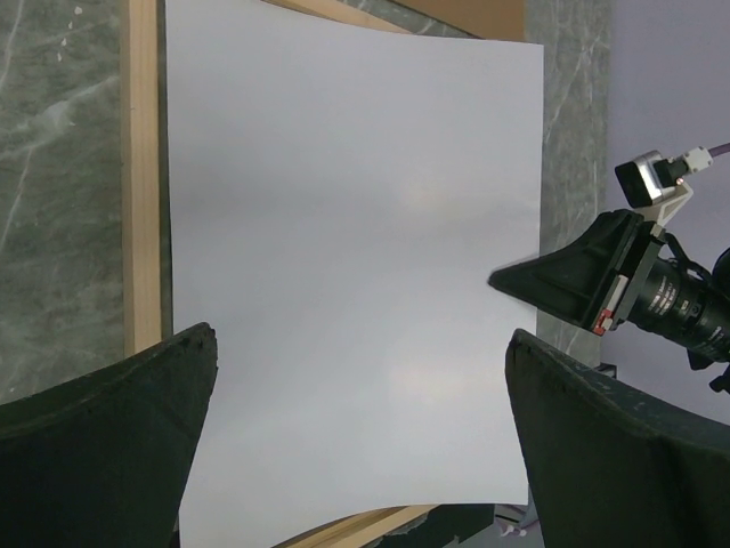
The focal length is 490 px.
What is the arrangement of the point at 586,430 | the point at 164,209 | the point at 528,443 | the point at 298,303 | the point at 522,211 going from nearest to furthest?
the point at 586,430 < the point at 528,443 < the point at 164,209 < the point at 298,303 < the point at 522,211

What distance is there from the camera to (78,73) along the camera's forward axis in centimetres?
28.0

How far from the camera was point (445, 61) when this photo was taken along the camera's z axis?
16.82 inches

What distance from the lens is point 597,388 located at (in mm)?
94

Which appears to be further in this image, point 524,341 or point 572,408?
point 524,341

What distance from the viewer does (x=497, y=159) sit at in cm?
42.8

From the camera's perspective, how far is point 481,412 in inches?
16.79

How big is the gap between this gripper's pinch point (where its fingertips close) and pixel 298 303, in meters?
0.231

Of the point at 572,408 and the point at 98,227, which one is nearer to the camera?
the point at 572,408

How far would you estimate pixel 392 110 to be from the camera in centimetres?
41.5

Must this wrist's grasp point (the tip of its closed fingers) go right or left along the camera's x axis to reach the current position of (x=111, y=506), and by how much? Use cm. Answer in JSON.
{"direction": "left", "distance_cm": 4.6}

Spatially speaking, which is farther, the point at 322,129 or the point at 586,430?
the point at 322,129

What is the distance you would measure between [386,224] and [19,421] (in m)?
0.334

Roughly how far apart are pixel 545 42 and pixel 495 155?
0.277m

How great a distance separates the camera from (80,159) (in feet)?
0.928

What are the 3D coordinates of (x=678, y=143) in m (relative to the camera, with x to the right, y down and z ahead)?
(0.455, -0.190, 0.696)

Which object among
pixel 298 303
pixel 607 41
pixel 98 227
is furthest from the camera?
pixel 607 41

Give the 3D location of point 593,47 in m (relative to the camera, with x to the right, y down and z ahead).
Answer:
(0.327, -0.323, 0.689)

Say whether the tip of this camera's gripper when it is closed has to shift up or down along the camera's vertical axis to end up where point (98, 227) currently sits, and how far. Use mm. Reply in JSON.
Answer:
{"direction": "up", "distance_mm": 45}

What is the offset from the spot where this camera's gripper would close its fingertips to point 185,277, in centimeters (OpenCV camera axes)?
(-11.6, -1.6, 17.6)

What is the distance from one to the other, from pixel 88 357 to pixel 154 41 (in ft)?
0.637

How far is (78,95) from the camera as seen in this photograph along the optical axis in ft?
0.921

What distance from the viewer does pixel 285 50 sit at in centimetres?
36.6

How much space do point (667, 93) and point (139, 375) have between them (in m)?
0.827

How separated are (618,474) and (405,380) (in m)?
0.336

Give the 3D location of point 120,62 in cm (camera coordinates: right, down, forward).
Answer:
(-14.4, -12.5, 29.3)

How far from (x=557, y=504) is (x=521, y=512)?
582 millimetres
